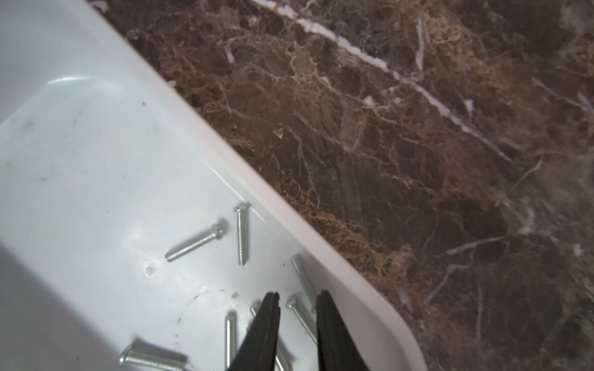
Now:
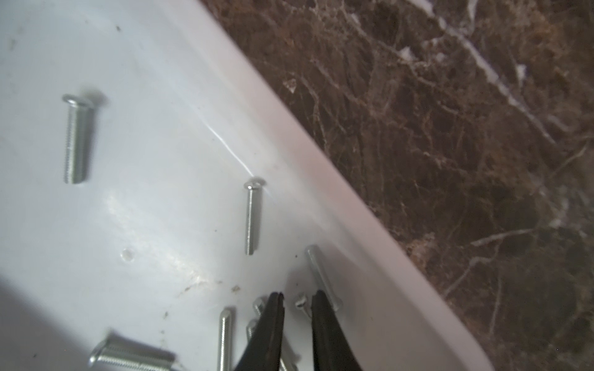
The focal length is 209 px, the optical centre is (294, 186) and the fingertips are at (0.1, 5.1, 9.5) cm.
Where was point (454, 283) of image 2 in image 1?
[434, 289]
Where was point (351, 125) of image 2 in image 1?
[329, 159]
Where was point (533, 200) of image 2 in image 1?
[499, 211]
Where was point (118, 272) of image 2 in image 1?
[141, 285]
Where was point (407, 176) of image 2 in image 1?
[380, 196]
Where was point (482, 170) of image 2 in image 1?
[447, 187]
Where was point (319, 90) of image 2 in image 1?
[301, 134]
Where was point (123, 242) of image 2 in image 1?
[146, 260]
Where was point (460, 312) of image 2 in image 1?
[444, 317]
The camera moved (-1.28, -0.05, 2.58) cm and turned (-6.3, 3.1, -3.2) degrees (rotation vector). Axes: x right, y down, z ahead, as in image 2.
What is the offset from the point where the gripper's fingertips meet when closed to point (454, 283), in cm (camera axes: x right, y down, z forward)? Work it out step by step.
Match in image 1: (434, 289)
Lens distortion: small
Without the rotation = (434, 289) rotated by (6.3, -3.1, 3.2) degrees = (407, 266)
Parallax in x = 407 − 454 = -47 px
Pixels from centre = 407 − 294 = 113 px
Depth = (focal length × move right − pixels from centre × move ahead) / parallax = (209 × (-1.28) − 113 × 2.58) / (-47) = (-267.52 − 291.54) / (-47) = -559.06 / (-47) = 11.9 cm
Right of the camera ≈ 9.1 cm
Down from the camera ≈ 5.2 cm
Offset = (right, down, depth) − fingertips = (9.1, 5.2, 11.9) − (0.1, 5.1, 9.5) = (9.0, 0.1, 2.4) cm
Would closing now pinch that exact spot? no
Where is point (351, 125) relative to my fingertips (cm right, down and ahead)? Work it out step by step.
Match in image 1: (329, 159)
Lens distortion: small
Without the rotation = (329, 159) rotated by (6.3, -3.1, 3.2) degrees = (320, 137)
Parallax in x = 320 − 351 = -31 px
Pixels from centre = 320 − 294 = 26 px
Depth = (focal length × move right − pixels from centre × move ahead) / parallax = (209 × (-1.28) − 26 × 2.58) / (-31) = (-267.52 − 67.08) / (-31) = -334.6 / (-31) = 10.8 cm
Right of the camera ≈ 2.9 cm
Down from the camera ≈ -2.9 cm
Offset = (right, down, depth) − fingertips = (2.9, -2.9, 10.8) − (0.1, 5.1, 9.5) = (2.8, -8.0, 1.3) cm
Would closing now pinch that exact spot? no
